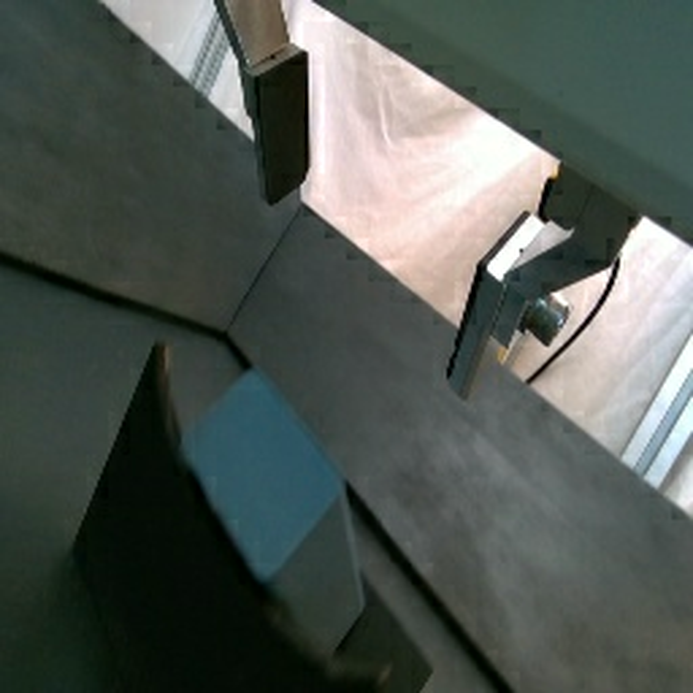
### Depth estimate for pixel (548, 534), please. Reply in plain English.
From the lens, pixel (548, 534) is about 33.9 centimeters away.

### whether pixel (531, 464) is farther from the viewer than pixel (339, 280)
no

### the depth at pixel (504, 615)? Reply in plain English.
Pixel (504, 615) sits 30.5 centimeters from the camera.

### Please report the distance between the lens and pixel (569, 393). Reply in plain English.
Pixel (569, 393) is at a depth of 49.3 centimeters.

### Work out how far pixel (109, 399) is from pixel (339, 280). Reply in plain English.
The vector from pixel (109, 399) to pixel (339, 280) has a length of 30.5 centimeters.

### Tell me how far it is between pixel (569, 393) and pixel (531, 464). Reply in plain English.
The distance of pixel (569, 393) from pixel (531, 464) is about 15.8 centimeters.

